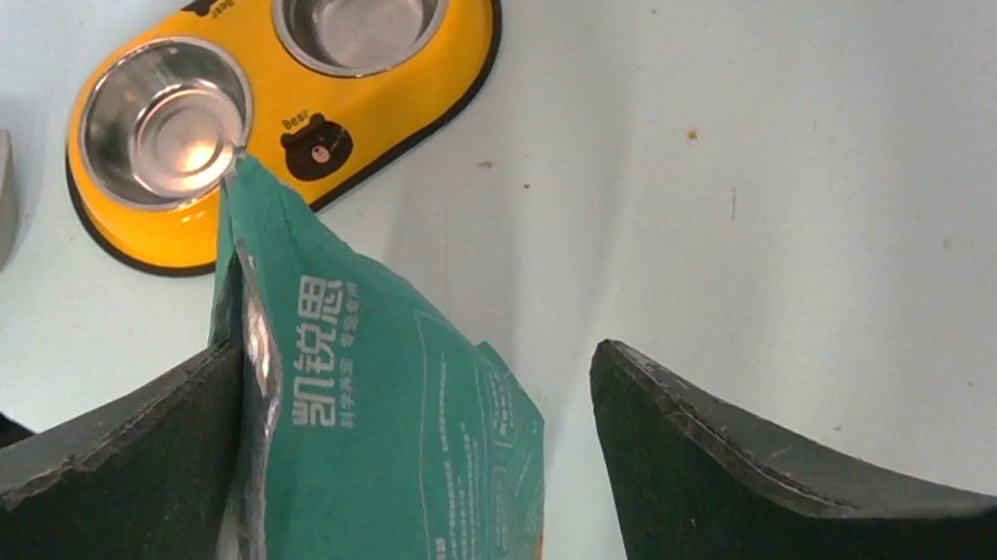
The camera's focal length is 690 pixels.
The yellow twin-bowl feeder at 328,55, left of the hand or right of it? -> Left.
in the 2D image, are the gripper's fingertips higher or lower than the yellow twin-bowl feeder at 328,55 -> Lower.
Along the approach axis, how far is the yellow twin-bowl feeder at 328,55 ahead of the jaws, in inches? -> Around 15.8 inches.
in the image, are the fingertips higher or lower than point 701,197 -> Lower.
